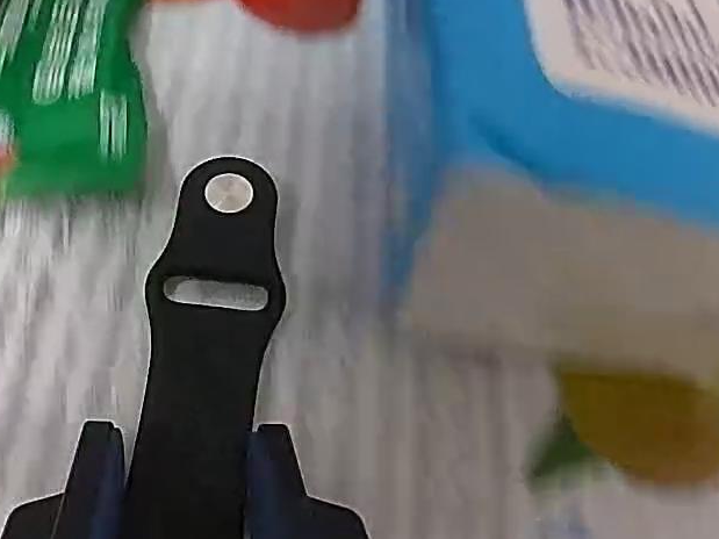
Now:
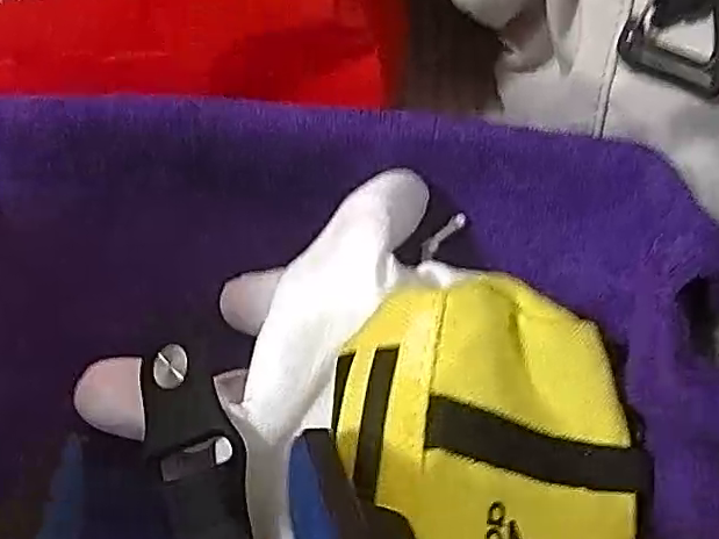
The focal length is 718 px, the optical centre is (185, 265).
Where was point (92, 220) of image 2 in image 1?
out of view
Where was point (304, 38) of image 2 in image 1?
out of view
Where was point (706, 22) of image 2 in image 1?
out of view
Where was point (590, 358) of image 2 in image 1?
out of view
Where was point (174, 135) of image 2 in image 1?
out of view
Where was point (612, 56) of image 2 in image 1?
out of view
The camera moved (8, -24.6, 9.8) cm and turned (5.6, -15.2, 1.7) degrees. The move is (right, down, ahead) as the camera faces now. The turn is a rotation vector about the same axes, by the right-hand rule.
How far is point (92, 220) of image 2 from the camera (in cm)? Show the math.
Match in image 1: out of view, so can't triangulate
Depth by eye: about 24.4 cm
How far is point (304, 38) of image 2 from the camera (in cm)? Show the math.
Match in image 1: out of view, so can't triangulate
Depth by eye: about 19.9 cm
